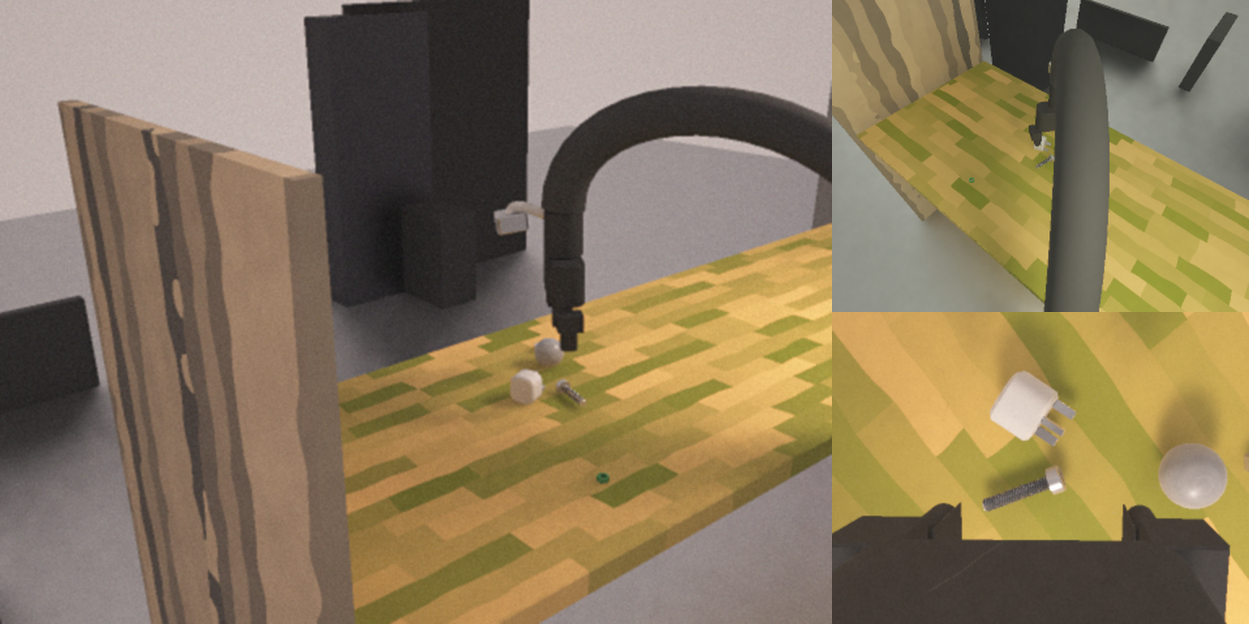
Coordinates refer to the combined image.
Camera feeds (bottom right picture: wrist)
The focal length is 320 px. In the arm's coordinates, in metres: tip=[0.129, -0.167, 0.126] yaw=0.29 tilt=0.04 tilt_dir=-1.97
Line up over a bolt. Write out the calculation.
Bolt: pixel (1029, 489)
Going straight down, the gripper lands at: (1054, 483)
Error right in the picture ≈ -0.019 m
Error up in the picture ≈ -0.007 m
Picture right, in the arm's axes = (cos(yaw), sin(yaw)) = (cos(0.29), sin(0.29)) = (0.958, 0.286)
Picture up, in the arm's axes = (-sin(yaw), cos(yaw)) = (-0.286, 0.958)
Move = error right × picture right + error up × picture up = -0.019 × (0.958, 0.286) + (-0.007) × (-0.286, 0.958) = (-0.016, -0.012) m
Goal = tip + move = (0.129, -0.167) + (-0.016, -0.012) = (0.113, -0.179) m
Distance to move = √((-0.016)² + (-0.012)²) = 0.02000 m
Already lined up (within 0.02 m)? 0.02000 ≥ 0.02, so no
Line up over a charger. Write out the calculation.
Charger: pixel (1029, 408)
Going straight down, the gripper lands at: (1054, 483)
Error right in the picture ≈ -0.014 m
Error up in the picture ≈ 0.052 m
Picture right, in the arm's axes = (cos(yaw), sin(yaw)) = (cos(0.29), sin(0.29)) = (0.958, 0.286)
Picture up, in the arm's axes = (-sin(yaw), cos(yaw)) = (-0.286, 0.958)
Move = error right × picture right + error up × picture up = -0.014 × (0.958, 0.286) + 0.052 × (-0.286, 0.958) = (-0.028, 0.046) m
Goal = tip + move = (0.129, -0.167) + (-0.028, 0.046) = (0.101, -0.121) m
Distance to move = √((-0.028)² + 0.046²) = 0.054 m
Already lined up (within 0.02 m)? 0.054 ≥ 0.02, so no
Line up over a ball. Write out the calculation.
Ball: pixel (1193, 475)
Going straight down, the gripper lands at: (1054, 483)
Error right in the picture ≈ 0.084 m
Error up in the picture ≈ 0.013 m
Picture right, in the arm's axes = (cos(yaw), sin(yaw)) = (cos(0.29), sin(0.29)) = (0.958, 0.286)
Picture up, in the arm's axes = (-sin(yaw), cos(yaw)) = (-0.286, 0.958)
Move = error right × picture right + error up × picture up = 0.084 × (0.958, 0.286) + 0.013 × (-0.286, 0.958) = (0.077, 0.036) m
Goal = tip + move = (0.129, -0.167) + (0.077, 0.036) = (0.206, -0.131) m
Distance to move = √(0.077² + 0.036²) = 0.085 m
Already lined up (within 0.02 m)? 0.085 ≥ 0.02, so no
